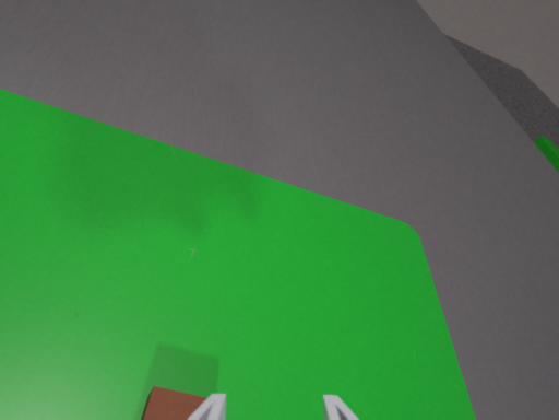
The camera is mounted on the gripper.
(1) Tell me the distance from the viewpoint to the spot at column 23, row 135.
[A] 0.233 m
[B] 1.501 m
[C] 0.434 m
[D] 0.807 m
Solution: A
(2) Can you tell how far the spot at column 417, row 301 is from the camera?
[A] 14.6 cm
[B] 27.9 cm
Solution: B
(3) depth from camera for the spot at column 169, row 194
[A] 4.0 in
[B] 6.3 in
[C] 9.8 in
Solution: C
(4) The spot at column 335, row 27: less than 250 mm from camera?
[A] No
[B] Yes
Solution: A
